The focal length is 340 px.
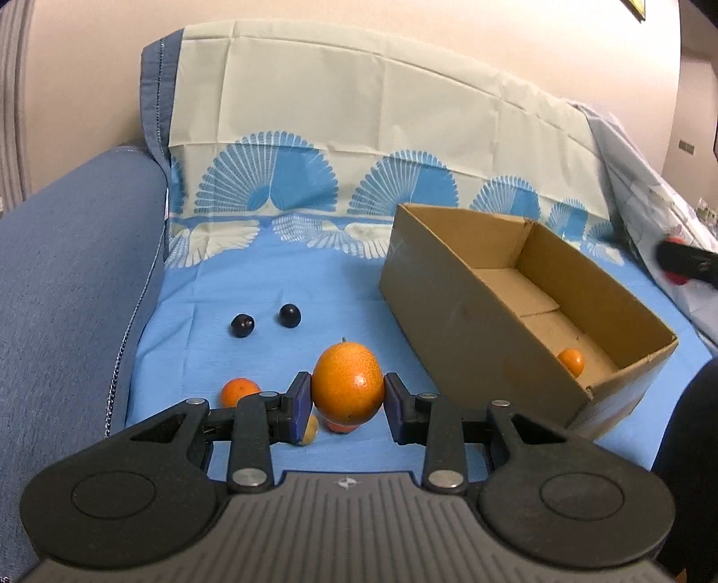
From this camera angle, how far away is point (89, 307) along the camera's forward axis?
0.207 metres

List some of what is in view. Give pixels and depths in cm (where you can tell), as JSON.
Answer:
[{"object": "blue cloth", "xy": [216, 359], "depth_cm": 33.3}, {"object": "open cardboard box", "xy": [453, 310], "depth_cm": 32.6}, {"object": "small yellow fruit", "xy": [310, 432]}]

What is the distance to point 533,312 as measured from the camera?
458 millimetres

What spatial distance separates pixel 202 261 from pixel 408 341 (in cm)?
33.8

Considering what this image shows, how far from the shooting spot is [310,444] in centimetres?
27.2

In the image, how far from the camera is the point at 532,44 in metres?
0.714

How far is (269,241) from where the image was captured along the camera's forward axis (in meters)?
0.569

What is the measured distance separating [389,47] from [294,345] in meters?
0.613

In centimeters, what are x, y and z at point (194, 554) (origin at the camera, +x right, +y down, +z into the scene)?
(-2.4, 4.0, 3.7)

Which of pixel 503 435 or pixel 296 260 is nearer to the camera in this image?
pixel 503 435

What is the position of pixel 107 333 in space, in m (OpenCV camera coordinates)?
(-0.212, 0.030, 0.236)

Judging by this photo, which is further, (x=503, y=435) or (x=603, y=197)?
(x=603, y=197)

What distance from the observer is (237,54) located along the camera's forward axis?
18.21 inches

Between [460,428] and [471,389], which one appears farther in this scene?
[471,389]

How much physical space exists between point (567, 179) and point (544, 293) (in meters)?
0.584

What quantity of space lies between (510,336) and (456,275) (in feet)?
0.302

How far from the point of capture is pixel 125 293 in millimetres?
292

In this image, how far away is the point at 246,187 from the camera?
56.8cm
